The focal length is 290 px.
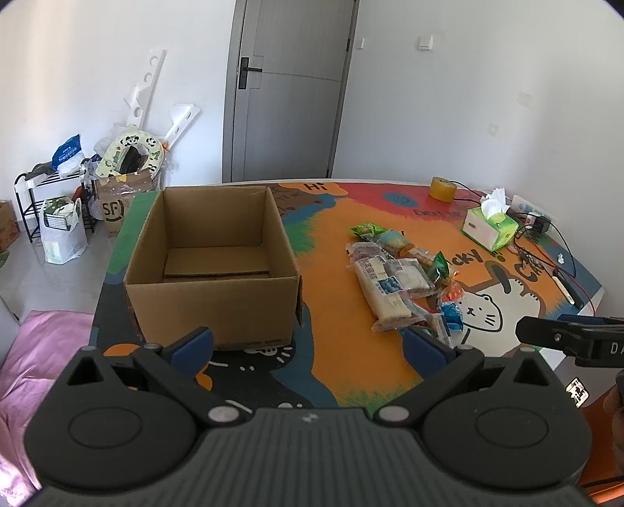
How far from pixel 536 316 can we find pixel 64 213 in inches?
81.15

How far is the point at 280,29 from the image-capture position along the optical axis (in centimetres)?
148.7

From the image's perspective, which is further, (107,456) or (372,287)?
(372,287)

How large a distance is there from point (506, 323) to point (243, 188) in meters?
0.446

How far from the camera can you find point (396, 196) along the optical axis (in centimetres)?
72.7

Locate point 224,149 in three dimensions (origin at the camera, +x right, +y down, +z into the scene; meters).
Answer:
(-0.601, -0.783, 1.872)

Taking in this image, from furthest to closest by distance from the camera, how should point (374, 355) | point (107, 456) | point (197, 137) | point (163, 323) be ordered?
point (197, 137), point (374, 355), point (163, 323), point (107, 456)

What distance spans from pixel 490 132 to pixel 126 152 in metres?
1.857

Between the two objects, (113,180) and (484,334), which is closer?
(484,334)

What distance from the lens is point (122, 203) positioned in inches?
58.74

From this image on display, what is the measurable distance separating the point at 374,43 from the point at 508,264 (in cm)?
169.2

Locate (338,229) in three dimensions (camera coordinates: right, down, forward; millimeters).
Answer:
(53, -59, 536)

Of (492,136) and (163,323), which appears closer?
(163,323)

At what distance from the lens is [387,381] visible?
28.2 centimetres

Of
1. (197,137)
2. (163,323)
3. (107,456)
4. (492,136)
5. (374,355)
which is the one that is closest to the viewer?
(107,456)

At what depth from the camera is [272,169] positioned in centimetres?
212.0

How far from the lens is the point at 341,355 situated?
0.306m

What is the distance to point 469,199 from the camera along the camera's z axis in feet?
2.730

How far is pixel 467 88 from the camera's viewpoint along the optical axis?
38.03 inches

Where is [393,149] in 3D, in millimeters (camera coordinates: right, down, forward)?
(478, -643, 1539)

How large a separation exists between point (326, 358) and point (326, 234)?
0.868ft

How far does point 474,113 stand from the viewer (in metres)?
0.972

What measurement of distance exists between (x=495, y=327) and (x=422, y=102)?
1.292 m
